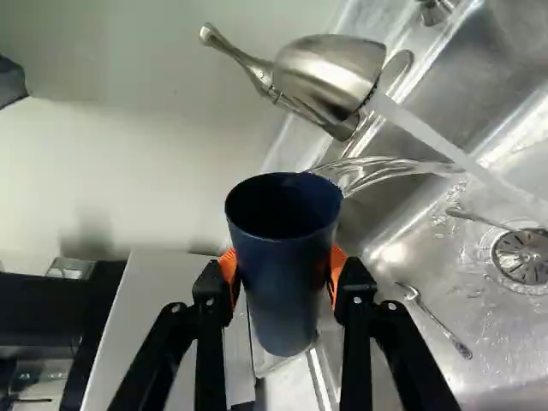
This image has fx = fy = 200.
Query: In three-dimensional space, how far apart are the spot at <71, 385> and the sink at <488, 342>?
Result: About 68.9 cm.
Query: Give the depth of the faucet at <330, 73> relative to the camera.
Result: About 13.1 cm.
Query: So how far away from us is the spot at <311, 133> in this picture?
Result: About 44.7 cm.
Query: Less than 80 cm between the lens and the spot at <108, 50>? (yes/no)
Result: Yes.
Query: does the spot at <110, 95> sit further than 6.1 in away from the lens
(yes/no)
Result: Yes.
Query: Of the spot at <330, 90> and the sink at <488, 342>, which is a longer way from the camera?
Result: The sink at <488, 342>.
